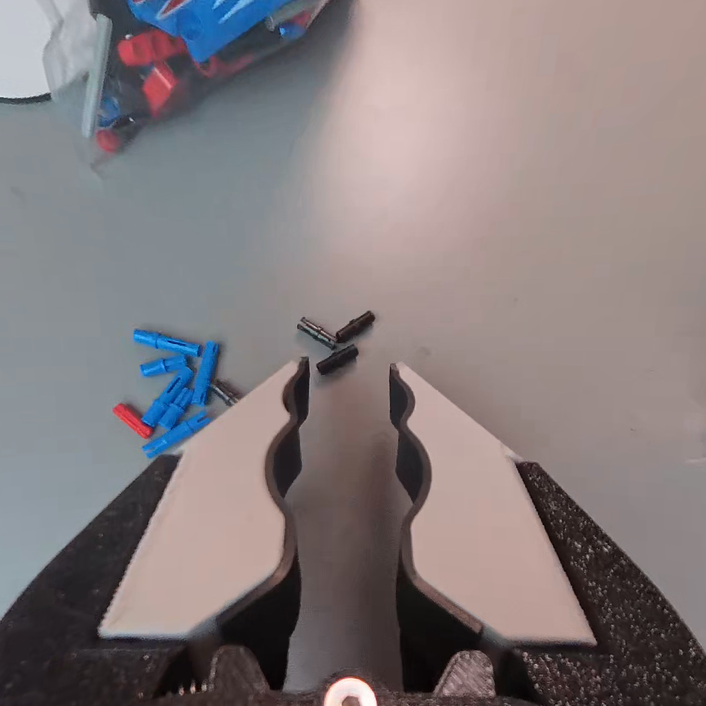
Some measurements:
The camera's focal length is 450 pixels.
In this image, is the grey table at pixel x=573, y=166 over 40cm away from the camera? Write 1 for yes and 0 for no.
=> 0
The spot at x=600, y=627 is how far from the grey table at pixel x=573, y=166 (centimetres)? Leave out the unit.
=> 20.9
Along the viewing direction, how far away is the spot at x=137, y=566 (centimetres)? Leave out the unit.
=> 6.8
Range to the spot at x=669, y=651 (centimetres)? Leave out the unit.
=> 5.6
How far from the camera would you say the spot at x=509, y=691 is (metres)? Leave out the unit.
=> 0.057
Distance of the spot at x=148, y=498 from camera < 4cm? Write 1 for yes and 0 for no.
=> 0
